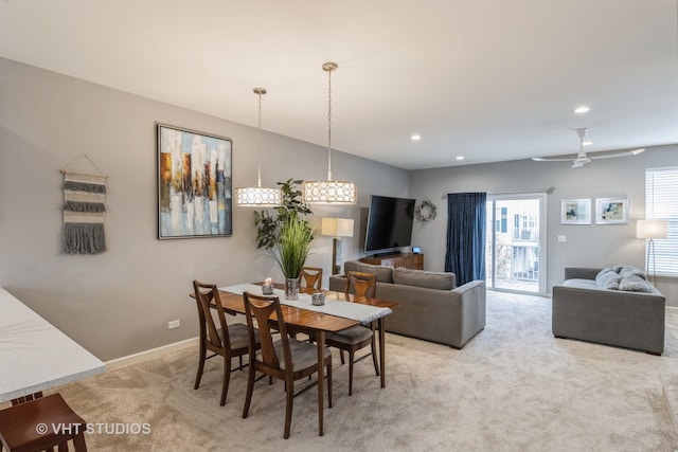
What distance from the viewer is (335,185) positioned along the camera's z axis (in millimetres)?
2623

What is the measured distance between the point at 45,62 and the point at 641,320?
6133 mm

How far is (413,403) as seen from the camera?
2762mm

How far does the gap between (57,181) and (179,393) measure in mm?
2047

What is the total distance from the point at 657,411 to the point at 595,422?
23.1 inches

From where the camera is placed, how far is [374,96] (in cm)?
350

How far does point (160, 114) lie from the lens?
3.66 m

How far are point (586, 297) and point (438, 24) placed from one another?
3.62m

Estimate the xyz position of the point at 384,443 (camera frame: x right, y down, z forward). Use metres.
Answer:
(0.29, 1.39, 2.27)

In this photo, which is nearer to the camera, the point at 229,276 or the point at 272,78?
the point at 272,78

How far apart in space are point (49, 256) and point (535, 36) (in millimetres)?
4052

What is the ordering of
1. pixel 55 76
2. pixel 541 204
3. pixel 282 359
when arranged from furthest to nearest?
pixel 541 204, pixel 55 76, pixel 282 359

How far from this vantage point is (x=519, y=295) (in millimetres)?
6812

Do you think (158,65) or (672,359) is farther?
(672,359)

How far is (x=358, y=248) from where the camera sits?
6.68m

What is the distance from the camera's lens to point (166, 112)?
3709 mm

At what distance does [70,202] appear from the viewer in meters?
3.04

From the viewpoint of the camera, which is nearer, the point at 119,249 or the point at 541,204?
the point at 119,249

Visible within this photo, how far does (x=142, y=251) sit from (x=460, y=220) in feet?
19.8

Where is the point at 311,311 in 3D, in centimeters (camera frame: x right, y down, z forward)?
(-21, 66, 272)

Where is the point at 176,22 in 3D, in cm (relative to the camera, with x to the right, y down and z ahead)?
(-102, -127, 222)

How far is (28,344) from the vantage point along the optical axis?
1.57 meters

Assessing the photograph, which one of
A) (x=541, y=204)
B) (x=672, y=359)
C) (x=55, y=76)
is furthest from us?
(x=541, y=204)
